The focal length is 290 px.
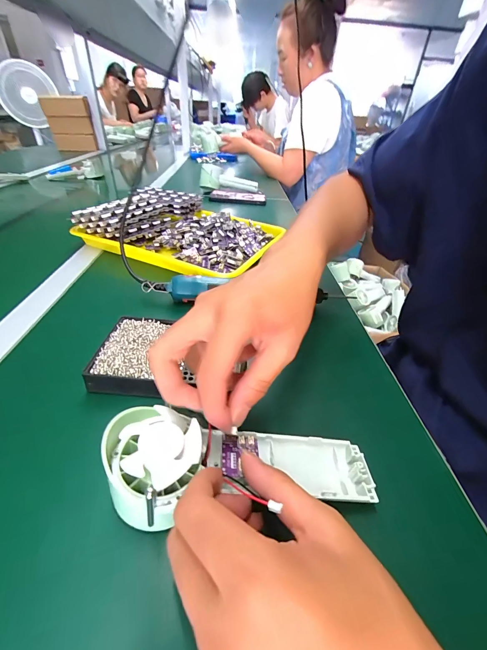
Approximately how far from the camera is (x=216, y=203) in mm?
800

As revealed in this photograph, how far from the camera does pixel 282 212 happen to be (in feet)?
2.928

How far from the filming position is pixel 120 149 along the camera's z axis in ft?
5.540

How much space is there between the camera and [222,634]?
10.1cm

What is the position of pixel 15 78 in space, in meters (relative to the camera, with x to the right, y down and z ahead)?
(-1.250, -1.353, 1.580)

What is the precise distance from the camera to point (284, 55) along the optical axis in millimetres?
979

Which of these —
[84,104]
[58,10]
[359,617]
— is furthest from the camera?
[84,104]

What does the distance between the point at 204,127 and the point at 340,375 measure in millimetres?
1927

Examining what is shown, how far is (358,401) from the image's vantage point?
0.958 ft

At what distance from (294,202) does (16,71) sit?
1675 millimetres

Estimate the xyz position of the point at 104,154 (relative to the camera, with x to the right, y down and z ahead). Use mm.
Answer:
(-689, -848, 1430)

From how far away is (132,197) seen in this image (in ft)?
1.732

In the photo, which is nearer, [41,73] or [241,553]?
[241,553]

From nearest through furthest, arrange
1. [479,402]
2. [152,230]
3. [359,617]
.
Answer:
[359,617], [479,402], [152,230]

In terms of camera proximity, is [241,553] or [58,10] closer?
[241,553]

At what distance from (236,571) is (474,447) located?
29.6 cm

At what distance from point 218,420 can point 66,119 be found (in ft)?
5.594

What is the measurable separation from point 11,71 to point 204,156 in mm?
1172

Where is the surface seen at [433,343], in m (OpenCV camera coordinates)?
(0.226, 0.022, 0.343)

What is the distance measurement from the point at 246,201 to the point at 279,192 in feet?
1.285

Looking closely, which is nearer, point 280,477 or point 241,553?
point 241,553

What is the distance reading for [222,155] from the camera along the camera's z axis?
53.08 inches

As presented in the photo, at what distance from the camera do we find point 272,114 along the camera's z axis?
2180 millimetres
